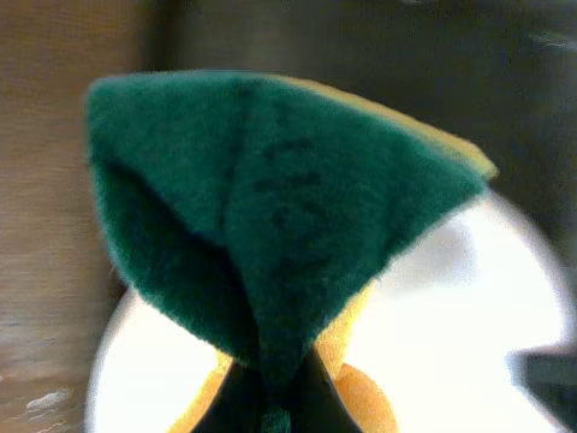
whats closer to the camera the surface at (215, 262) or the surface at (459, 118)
The surface at (215, 262)

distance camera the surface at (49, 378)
Approximately 0.147 m

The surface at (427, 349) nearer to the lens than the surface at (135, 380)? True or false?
False

